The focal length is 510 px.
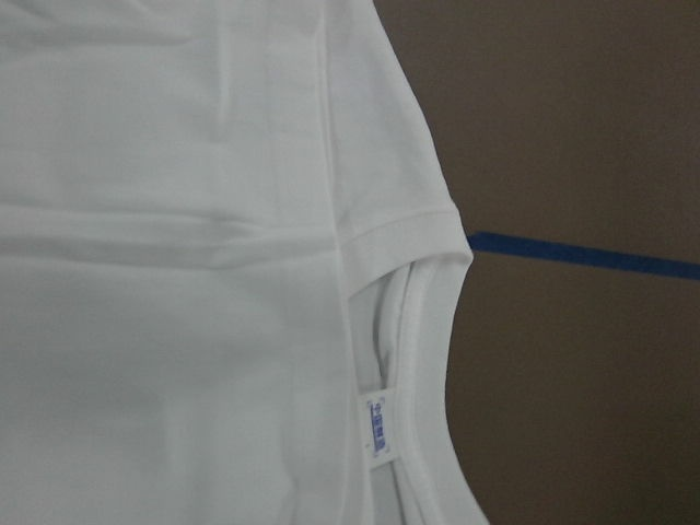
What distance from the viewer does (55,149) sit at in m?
0.182

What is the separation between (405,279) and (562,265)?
94 mm

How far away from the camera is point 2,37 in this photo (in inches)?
7.13

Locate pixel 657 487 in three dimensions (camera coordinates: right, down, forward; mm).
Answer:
(165, 122, 271)

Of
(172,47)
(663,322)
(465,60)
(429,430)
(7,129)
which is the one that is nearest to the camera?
(7,129)

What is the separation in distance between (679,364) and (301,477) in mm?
227

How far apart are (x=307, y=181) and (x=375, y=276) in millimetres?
50

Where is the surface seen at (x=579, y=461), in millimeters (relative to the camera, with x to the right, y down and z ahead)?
(114, 101, 253)

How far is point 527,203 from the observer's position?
0.851ft

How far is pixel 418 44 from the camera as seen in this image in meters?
0.246

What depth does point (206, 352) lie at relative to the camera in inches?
7.46

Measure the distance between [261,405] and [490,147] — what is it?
165 millimetres

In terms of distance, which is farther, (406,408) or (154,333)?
(406,408)

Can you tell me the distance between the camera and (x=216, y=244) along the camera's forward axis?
7.69 inches

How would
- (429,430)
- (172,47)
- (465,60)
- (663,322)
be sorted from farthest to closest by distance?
1. (663,322)
2. (465,60)
3. (429,430)
4. (172,47)

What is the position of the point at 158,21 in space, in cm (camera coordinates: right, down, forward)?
(-7.7, -9.6, 20.1)

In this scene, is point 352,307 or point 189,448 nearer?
point 189,448

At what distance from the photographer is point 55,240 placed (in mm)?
174

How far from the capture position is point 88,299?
175 mm

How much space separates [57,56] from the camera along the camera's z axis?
7.37 inches

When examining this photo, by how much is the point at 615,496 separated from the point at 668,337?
93mm

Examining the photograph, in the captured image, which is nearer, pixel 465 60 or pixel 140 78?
pixel 140 78

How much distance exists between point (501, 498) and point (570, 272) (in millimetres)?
117
